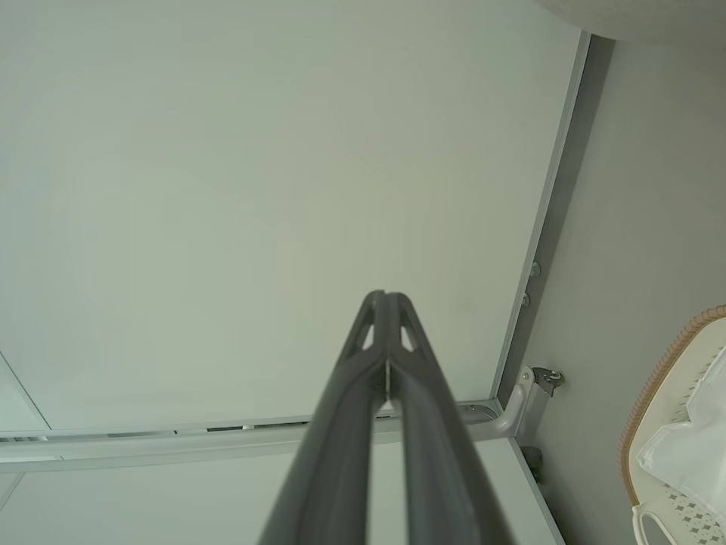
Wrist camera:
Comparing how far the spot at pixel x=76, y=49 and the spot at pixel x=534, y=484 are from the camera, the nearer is the spot at pixel x=76, y=49.
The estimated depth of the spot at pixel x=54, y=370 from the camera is 32.5 in.
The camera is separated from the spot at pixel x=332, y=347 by 33.9 in.
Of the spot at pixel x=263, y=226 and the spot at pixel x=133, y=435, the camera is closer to the spot at pixel x=263, y=226.
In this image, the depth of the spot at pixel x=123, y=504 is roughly 29.0 in.
